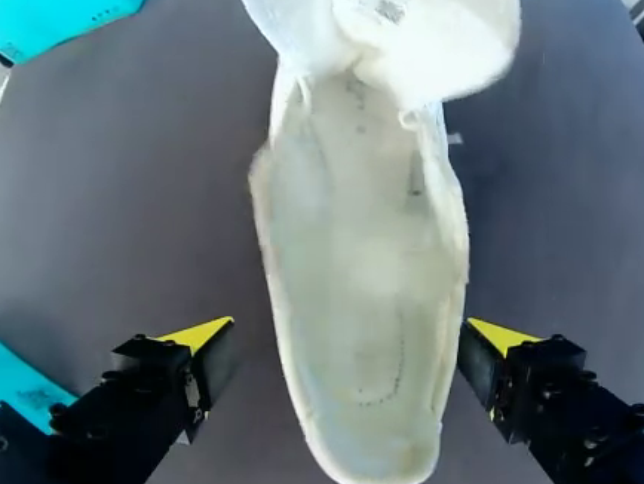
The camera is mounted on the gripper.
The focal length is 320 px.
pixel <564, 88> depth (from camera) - 19.3 centimetres
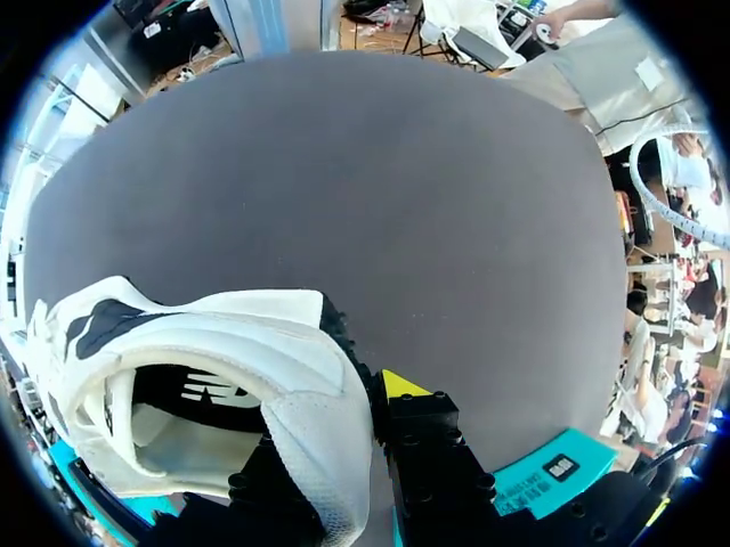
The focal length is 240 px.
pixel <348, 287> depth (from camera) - 22.0 centimetres
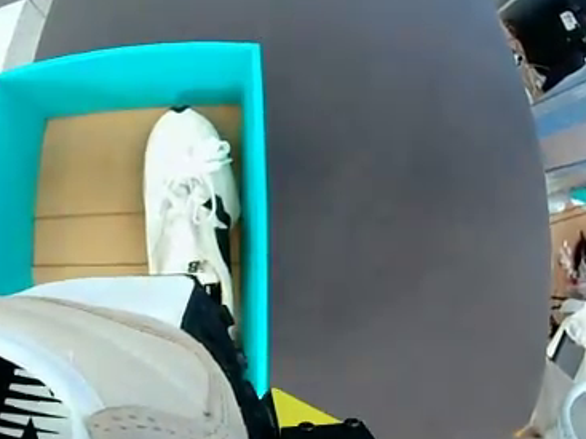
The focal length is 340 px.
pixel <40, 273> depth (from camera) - 34.3 centimetres
